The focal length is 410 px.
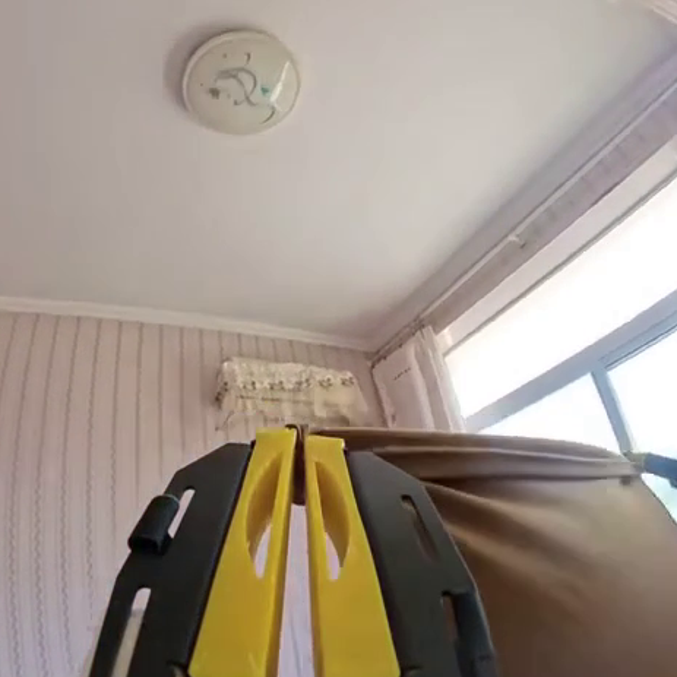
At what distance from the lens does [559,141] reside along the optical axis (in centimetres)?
217.4

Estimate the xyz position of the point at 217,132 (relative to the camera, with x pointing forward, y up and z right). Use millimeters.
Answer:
(1790, 985, -538)

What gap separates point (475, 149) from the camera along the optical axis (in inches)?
85.48

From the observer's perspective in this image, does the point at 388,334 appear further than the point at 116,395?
Yes

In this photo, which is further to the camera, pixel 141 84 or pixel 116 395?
pixel 116 395

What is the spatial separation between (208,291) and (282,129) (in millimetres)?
1223

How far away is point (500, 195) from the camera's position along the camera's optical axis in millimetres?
2498

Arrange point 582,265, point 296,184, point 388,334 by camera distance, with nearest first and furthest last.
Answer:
point 296,184
point 582,265
point 388,334

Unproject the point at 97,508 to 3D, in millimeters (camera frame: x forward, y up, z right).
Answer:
(1874, -881, -1330)

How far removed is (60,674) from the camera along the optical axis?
4.142ft

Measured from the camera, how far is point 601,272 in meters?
2.51

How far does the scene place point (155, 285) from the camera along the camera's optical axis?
2499 millimetres

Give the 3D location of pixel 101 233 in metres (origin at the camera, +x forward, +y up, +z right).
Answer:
(2.049, 0.637, -1.282)

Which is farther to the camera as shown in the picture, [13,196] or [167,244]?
[167,244]

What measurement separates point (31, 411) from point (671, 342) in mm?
3872

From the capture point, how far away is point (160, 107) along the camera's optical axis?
5.257 ft

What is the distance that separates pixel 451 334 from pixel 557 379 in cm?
96.1

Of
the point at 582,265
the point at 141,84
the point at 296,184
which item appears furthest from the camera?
the point at 582,265

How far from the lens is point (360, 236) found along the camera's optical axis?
2.58m

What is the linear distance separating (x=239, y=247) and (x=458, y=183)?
4.425ft

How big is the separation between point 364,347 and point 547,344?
1.53m

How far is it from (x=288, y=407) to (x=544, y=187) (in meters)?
2.25

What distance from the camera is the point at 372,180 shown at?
224.3 centimetres
